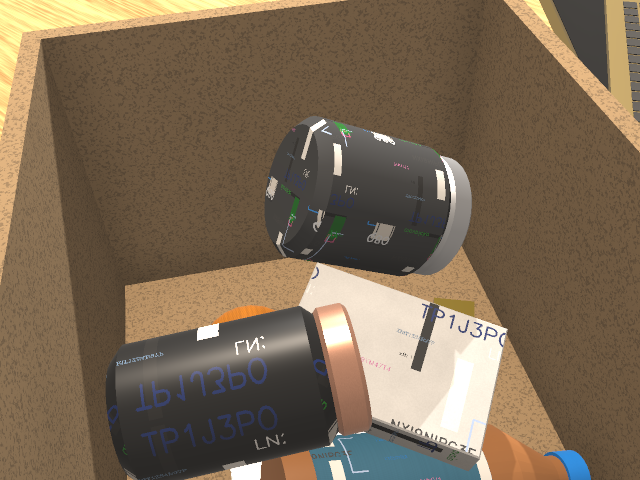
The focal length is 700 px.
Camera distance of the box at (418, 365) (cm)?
35.9
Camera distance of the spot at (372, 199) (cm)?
35.7
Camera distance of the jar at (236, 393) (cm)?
28.3
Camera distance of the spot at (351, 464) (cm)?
34.2
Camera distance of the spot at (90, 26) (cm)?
41.8
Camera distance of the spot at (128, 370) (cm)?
29.0
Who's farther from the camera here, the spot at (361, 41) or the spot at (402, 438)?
spot at (361, 41)
